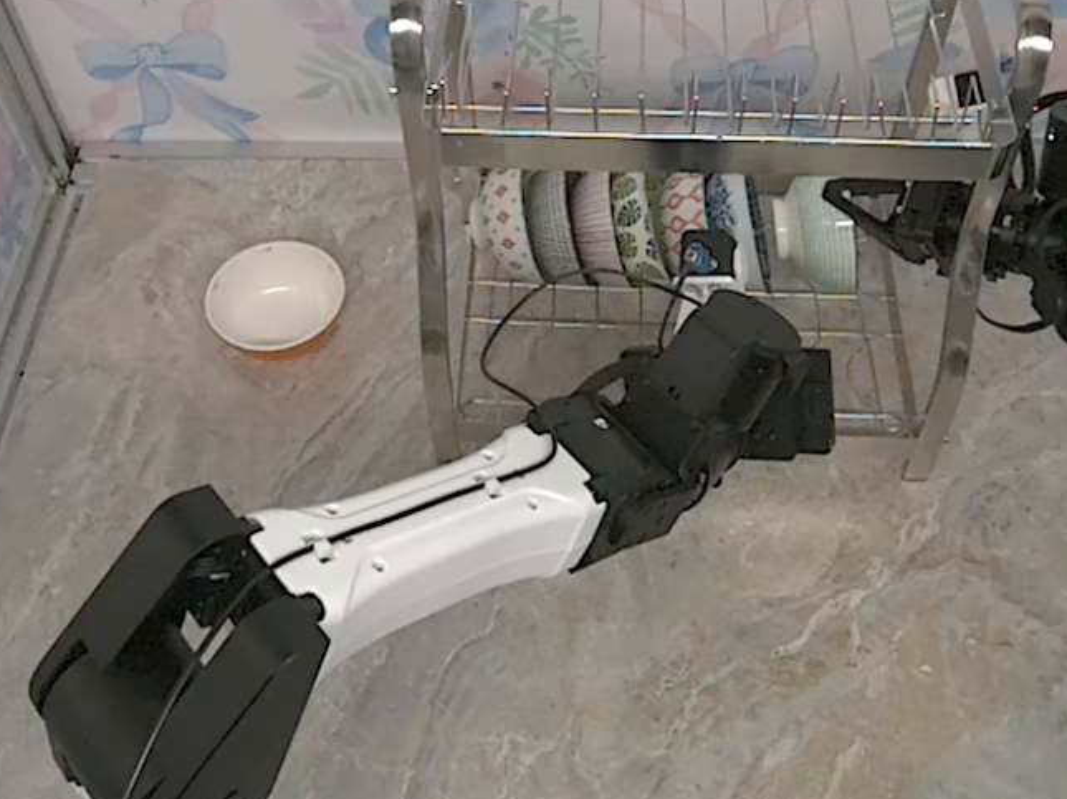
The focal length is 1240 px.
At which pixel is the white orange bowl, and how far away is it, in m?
(283, 301), 1.084 m
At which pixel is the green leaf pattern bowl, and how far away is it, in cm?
(632, 210), 101.9 cm
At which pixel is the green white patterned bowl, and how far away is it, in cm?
(505, 250), 102.5 cm
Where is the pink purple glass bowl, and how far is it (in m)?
(598, 253), 1.025 m
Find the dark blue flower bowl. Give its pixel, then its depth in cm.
(553, 227), 102.2 cm
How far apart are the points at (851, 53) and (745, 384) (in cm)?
53.6
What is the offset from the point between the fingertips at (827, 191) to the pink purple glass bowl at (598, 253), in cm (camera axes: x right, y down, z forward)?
-17.6, 4.7, 7.4
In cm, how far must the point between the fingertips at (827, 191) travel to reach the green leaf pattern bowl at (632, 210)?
16.3
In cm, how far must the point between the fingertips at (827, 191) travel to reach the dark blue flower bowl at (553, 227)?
22.6
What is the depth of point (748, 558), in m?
0.96
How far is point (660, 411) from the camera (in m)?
0.67
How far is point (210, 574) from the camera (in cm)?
52.0
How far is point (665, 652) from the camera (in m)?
0.91
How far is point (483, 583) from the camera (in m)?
0.57
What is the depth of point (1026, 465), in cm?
101.3
